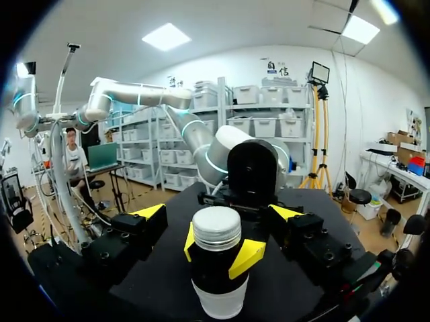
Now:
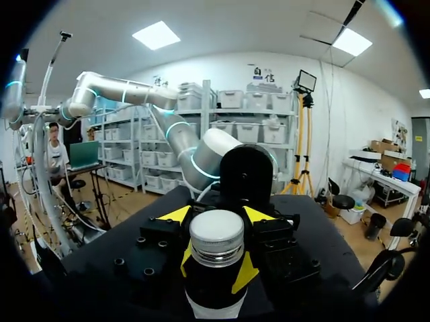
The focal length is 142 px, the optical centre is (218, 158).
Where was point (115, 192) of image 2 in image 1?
[134, 191]
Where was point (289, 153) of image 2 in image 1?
[307, 147]
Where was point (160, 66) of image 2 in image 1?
[174, 65]
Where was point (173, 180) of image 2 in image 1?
[192, 177]
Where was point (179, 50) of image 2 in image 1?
[190, 49]
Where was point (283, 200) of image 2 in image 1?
[298, 194]
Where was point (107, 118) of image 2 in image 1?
[124, 120]
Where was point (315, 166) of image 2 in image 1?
[333, 159]
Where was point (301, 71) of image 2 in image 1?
[313, 63]
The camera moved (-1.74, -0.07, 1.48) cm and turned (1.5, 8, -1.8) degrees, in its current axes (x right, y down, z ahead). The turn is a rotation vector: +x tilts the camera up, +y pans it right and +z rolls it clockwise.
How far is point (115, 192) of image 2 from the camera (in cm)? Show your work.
In image 1: (134, 191)
Lens distortion: too large to triangulate
Estimated depth: about 196.5 cm
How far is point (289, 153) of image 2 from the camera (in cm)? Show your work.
In image 1: (307, 147)
Lens distortion: too large to triangulate
Estimated depth: about 189.8 cm
